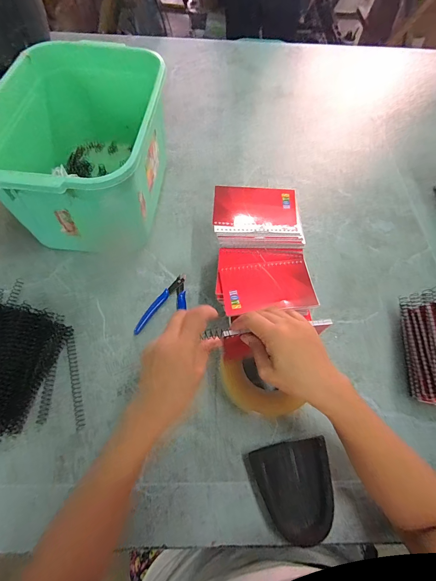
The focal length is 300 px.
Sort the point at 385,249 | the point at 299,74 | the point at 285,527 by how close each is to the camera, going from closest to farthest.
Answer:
1. the point at 285,527
2. the point at 385,249
3. the point at 299,74

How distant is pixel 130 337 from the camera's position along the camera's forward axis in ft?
1.550

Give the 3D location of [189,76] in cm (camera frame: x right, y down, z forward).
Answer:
(-8.0, -59.4, 82.1)

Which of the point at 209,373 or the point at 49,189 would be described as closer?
the point at 49,189

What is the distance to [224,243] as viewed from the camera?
45.4 cm

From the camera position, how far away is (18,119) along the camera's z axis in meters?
0.503

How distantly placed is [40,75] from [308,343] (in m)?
0.641

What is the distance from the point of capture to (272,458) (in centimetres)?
38.2

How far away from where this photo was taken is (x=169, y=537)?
36.3 cm

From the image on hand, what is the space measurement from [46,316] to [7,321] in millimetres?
53

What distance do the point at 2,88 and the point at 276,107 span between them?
600mm

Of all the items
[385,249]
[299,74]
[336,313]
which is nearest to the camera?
[336,313]

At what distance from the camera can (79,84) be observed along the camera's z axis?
1.882ft

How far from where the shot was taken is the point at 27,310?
466mm

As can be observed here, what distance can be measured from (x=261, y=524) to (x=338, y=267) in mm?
412

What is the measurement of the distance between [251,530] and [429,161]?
0.804m

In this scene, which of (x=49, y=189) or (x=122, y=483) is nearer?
(x=122, y=483)

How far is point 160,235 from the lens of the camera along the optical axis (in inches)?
21.87

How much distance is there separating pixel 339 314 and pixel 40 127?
64.4 cm

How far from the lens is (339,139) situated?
71.8 cm

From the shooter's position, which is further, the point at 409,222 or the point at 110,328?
the point at 409,222

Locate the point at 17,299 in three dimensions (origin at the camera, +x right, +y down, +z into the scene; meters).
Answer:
(-0.320, 0.014, 0.472)

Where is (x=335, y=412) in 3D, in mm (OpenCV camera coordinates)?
(116, 121, 292)
